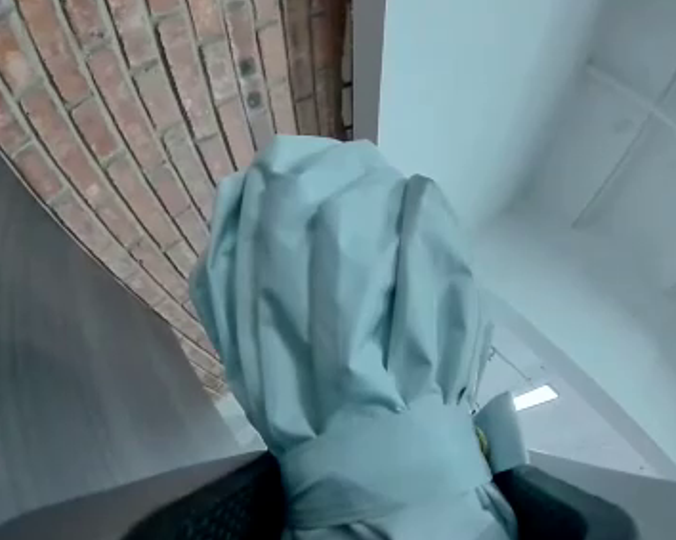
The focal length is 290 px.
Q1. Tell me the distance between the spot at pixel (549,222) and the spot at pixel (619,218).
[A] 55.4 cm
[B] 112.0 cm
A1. [A]

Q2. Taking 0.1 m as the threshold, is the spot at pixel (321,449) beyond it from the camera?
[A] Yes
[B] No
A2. [B]

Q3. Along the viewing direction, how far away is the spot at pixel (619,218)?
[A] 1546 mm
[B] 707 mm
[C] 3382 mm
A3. [A]

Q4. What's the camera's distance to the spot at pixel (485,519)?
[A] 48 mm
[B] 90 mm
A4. [A]

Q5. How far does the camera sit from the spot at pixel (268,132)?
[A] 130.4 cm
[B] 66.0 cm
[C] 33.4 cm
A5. [B]

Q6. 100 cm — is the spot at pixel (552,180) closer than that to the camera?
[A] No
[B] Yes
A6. [A]

